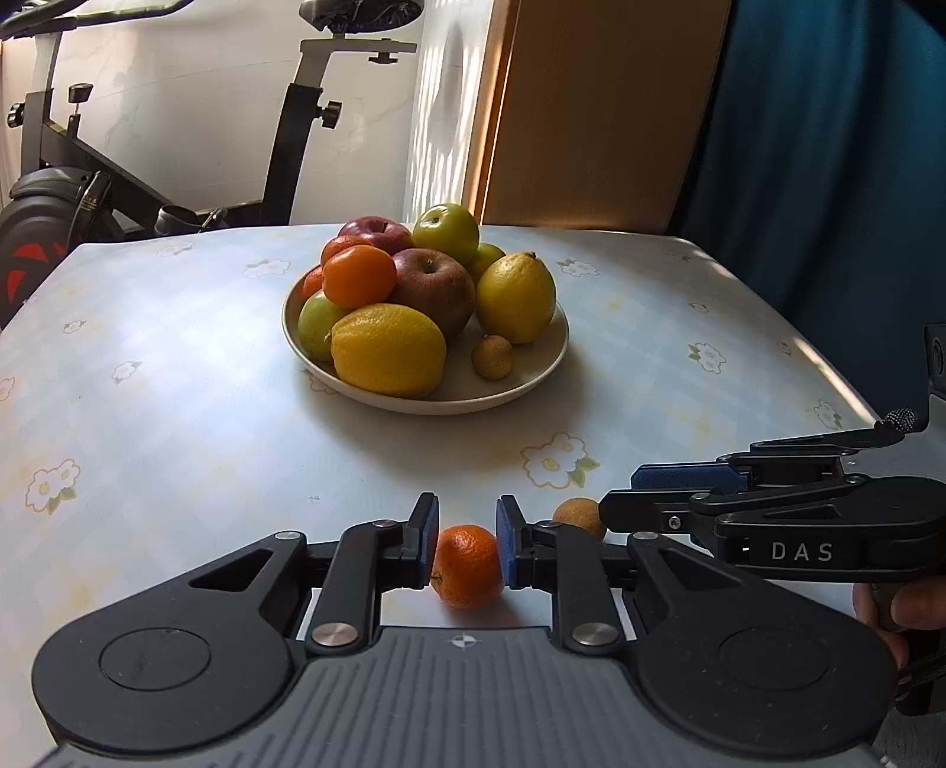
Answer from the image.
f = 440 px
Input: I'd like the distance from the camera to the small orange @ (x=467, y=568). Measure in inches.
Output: 5.9 inches
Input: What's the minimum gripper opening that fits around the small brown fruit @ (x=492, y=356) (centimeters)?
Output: 2.7 centimeters
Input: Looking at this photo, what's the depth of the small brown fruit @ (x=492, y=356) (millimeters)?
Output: 267 millimeters
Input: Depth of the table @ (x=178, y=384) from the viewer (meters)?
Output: 0.245 meters
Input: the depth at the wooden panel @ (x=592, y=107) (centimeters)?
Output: 44.5 centimeters
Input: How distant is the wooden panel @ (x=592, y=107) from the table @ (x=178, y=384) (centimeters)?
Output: 53.3 centimeters
